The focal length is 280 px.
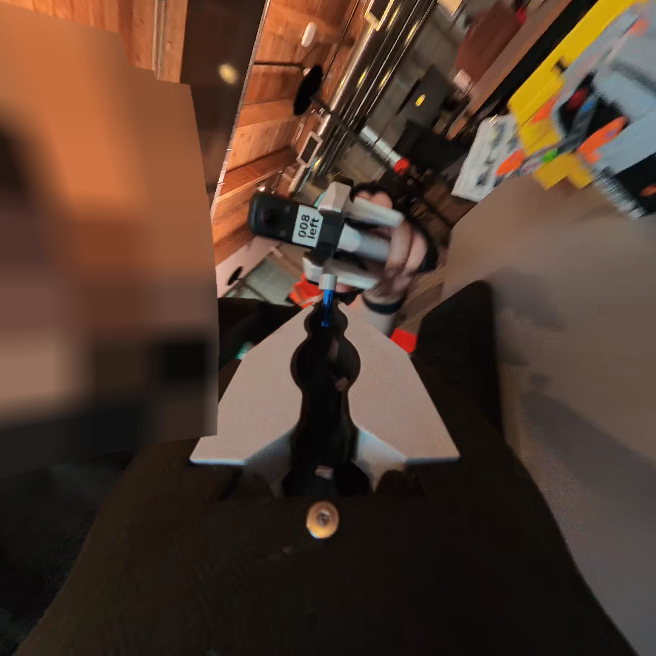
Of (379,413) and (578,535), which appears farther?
(578,535)

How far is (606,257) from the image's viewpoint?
217 millimetres

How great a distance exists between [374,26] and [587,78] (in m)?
6.59

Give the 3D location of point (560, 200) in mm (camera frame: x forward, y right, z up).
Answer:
(322, 272, 149)

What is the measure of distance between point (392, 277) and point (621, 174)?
180mm

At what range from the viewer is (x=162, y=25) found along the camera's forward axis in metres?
2.19

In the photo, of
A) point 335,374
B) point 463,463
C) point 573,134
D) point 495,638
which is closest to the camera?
point 495,638

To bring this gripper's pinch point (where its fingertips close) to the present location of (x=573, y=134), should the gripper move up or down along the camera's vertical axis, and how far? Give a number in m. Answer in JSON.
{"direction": "up", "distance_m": 0.122}

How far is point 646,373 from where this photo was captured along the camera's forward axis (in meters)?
0.15

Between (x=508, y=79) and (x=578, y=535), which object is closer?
(x=578, y=535)

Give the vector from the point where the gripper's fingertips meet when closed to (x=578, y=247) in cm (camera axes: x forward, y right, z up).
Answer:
(9.7, 22.9, 6.0)

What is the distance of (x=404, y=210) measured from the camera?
27.4cm

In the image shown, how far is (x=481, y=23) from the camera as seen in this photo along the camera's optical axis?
1.83m

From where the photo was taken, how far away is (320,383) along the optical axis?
0.36 m

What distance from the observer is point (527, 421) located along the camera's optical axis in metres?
0.18

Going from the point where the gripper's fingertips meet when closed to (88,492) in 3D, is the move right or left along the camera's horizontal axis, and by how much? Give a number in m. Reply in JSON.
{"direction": "left", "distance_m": 0.201}

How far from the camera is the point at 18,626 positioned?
7.26 inches

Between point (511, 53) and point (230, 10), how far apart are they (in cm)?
260.1

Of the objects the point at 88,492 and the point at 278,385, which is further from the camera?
the point at 88,492

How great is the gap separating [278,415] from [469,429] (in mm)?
50

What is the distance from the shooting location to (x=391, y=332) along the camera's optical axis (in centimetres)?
41.5

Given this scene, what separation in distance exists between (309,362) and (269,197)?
0.21 meters

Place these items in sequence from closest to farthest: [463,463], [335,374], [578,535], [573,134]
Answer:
1. [463,463]
2. [578,535]
3. [573,134]
4. [335,374]

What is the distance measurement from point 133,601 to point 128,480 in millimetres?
25

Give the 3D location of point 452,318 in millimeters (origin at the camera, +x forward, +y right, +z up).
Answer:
(314, 142, 11)

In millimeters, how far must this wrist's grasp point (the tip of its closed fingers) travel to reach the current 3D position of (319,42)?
6447

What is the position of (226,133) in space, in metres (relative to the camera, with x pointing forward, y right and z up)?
(3.205, -1.188, 2.262)
